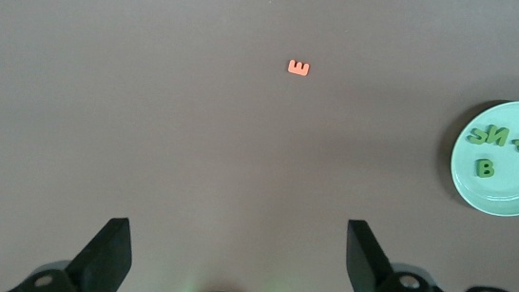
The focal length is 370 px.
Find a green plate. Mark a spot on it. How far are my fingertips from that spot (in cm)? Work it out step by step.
Where the fingertips would meet: at (238, 240), depth ≈ 16.4 cm
Green plate: at (507, 175), depth ≈ 62.4 cm
Forward = object depth - fingertip depth = 62.4 - 16.4 = 46.0 cm
Right of the fingertips ≈ 43.0 cm
Down from the fingertips ≈ 6.5 cm
Straight-line distance = √(forward² + right² + down²) = √(46.0² + 43.0² + 6.5²) = 63.3 cm
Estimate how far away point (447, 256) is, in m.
0.666
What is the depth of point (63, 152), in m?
0.665
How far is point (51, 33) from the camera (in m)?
0.621
